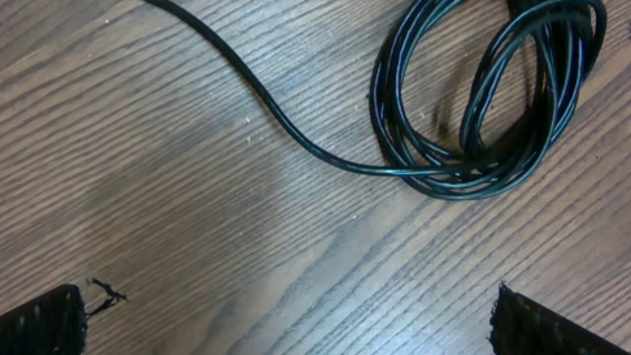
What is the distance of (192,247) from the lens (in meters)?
0.229

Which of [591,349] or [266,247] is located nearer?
[591,349]

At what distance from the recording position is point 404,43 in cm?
21.5

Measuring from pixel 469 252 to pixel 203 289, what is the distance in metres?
0.156

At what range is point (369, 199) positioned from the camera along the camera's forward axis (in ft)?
0.795

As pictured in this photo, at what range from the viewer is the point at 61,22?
205 millimetres

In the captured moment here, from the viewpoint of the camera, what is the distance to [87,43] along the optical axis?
0.208 metres

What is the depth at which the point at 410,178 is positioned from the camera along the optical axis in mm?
228

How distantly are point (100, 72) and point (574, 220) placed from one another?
0.286 m

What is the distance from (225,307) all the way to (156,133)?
103 mm

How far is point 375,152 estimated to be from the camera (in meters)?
0.240

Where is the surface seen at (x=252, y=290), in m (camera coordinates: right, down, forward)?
(-0.035, 0.063, 0.237)

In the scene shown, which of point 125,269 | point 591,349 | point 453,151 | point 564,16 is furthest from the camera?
point 453,151

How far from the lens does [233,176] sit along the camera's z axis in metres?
0.228

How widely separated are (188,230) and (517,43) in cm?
18.7

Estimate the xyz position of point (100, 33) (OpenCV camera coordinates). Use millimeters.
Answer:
(-111, -74, 209)

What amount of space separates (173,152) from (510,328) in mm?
181

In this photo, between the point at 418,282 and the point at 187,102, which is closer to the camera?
the point at 187,102

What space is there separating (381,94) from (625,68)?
15.6cm

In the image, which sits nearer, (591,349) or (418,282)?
(591,349)

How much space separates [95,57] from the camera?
8.26 inches

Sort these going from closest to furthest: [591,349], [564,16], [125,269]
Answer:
1. [591,349]
2. [564,16]
3. [125,269]

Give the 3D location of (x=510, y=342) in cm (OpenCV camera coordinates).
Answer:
(4.1, 3.5, 9.2)
